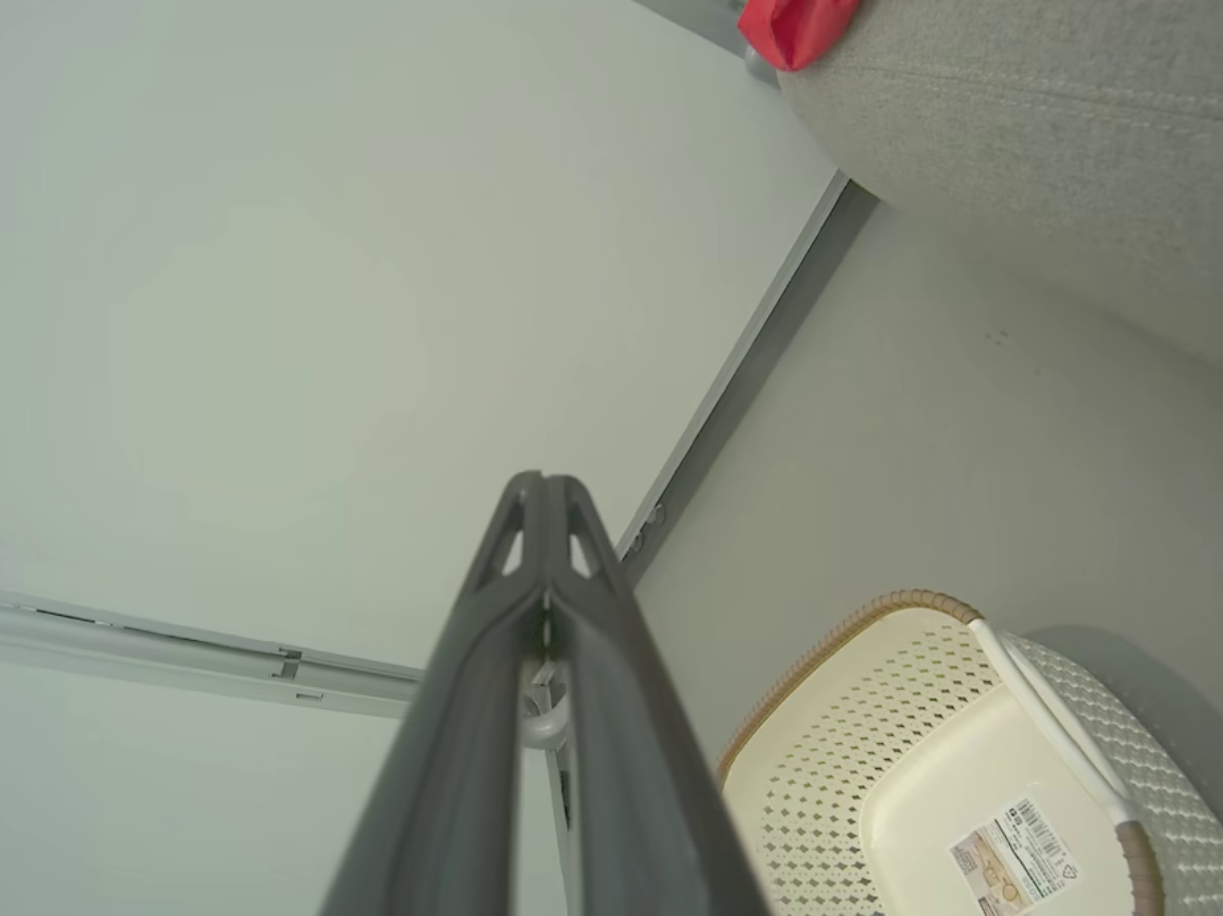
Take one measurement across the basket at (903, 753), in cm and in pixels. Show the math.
True size: about 26.7 cm
Endpoints: (726, 753), (1165, 753)
Apparent size = 1165 - 726 = 439 px
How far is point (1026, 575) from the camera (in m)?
0.480
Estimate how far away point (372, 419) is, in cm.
81.2
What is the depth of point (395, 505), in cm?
88.2
